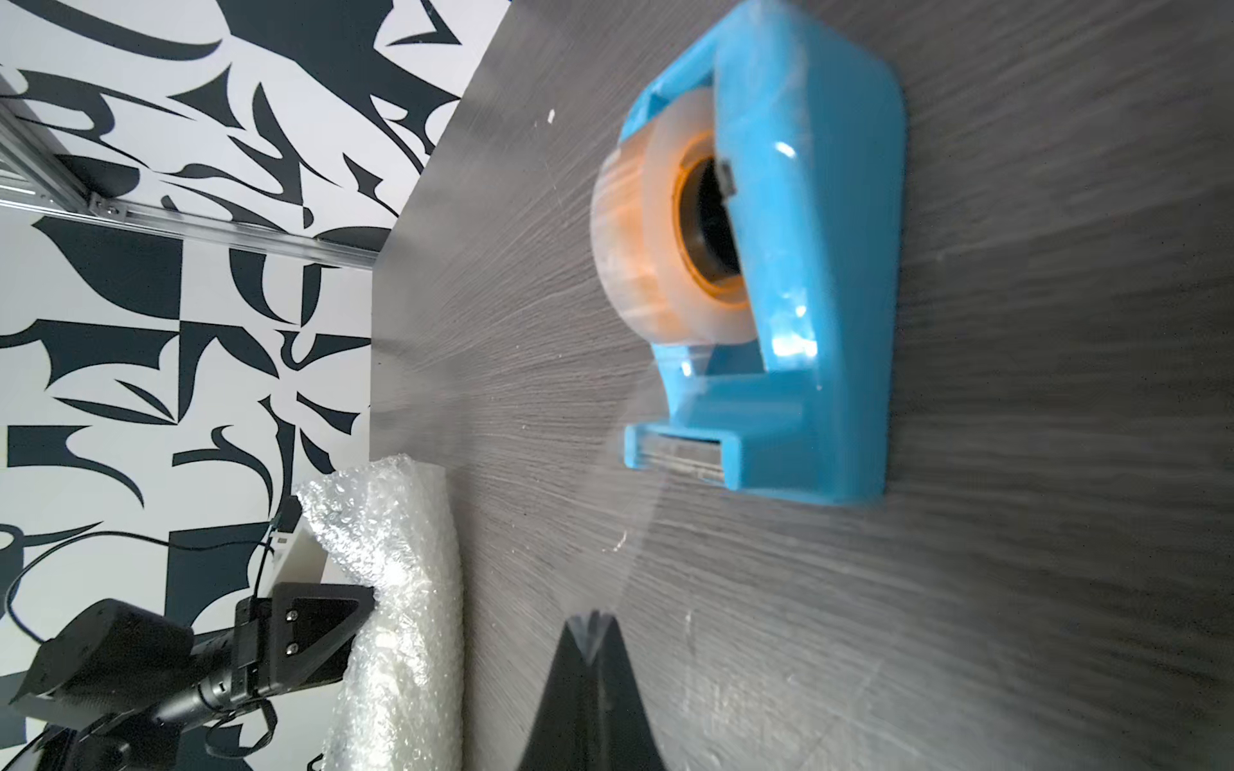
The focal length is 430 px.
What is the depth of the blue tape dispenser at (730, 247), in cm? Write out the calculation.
Actual size ≈ 6.7 cm
Edges: (592, 239), (898, 258)
Apparent size = sqrt((898 - 592)^2 + (258 - 239)^2) = 307 px
Depth = focal length * actual size / apparent size = 430 * 6.7 / 307 = 9.4 cm
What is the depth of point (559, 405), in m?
0.227
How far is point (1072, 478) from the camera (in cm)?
7.5
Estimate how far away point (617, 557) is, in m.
0.181
